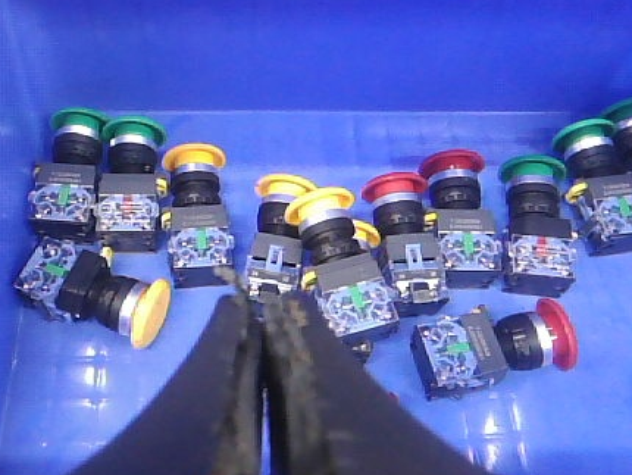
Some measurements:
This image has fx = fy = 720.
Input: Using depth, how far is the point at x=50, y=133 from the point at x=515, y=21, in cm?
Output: Just about 28.1cm.
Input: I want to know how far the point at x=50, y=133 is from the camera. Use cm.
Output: Roughly 42.2cm.
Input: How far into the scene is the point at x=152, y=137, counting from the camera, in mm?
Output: 424mm, roughly.
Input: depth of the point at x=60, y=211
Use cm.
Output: Around 39.3cm.
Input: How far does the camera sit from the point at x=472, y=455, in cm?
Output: I'd estimate 38.2cm.
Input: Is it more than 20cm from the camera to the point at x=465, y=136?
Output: yes
